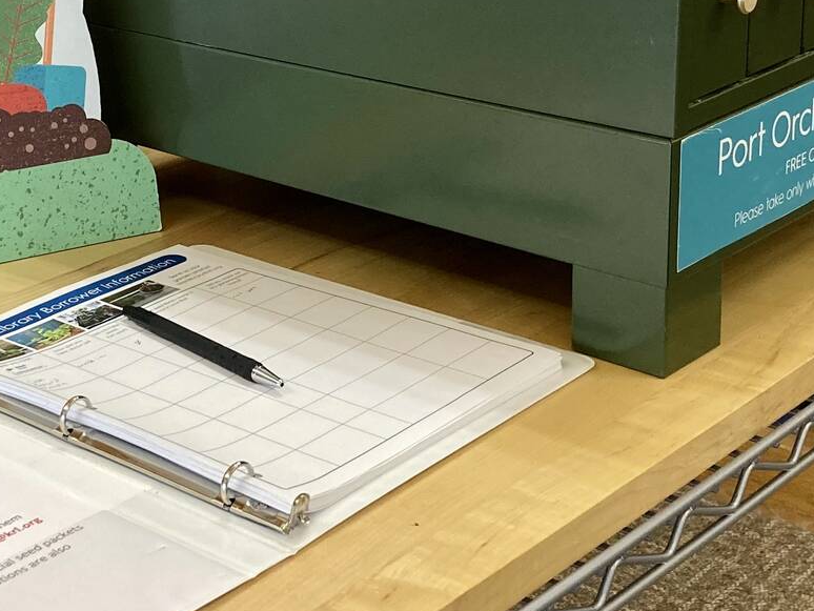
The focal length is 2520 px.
So how far away from us is the spot at (13, 7) in this picture?
A. 181 cm
B. 313 cm
=> A
So how far away from us is the black pen located at (200, 345) in this picture?
A. 112 cm
B. 162 cm
C. 77 cm
D. 236 cm
=> B
So how far away from us is the spot at (532, 153) in this picture?
A. 787 cm
B. 465 cm
C. 162 cm
D. 275 cm
=> C
